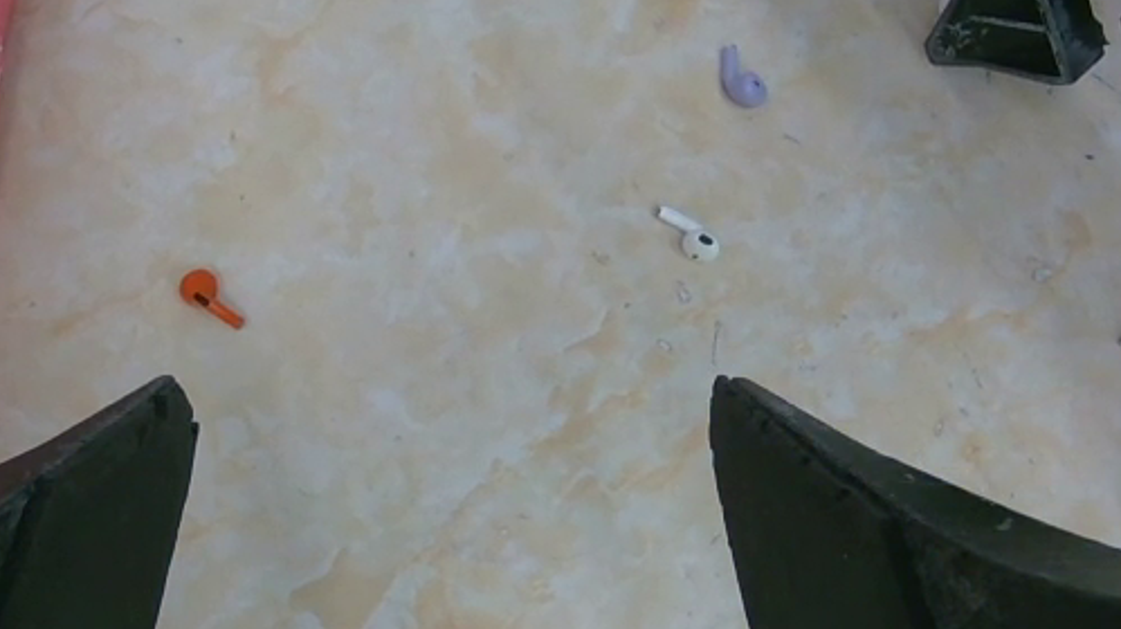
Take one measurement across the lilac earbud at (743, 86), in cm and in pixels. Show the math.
Actual span ~ 3.0 cm
Edge pixels: (719, 55), (758, 105)
Apparent span = sqrt((758 - 719)**2 + (105 - 55)**2) = 63 px
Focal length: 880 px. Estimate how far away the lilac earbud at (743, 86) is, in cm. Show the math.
Depth = focal length * actual span / apparent span = 880 * 3.0 / 63 = 41.9 cm
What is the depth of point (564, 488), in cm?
35.6
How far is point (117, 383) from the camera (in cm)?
37.6
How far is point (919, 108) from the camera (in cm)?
40.1
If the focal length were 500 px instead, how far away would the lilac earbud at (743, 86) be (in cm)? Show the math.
Depth = focal length * actual span / apparent span = 500 * 3.0 / 63 = 23.8 cm
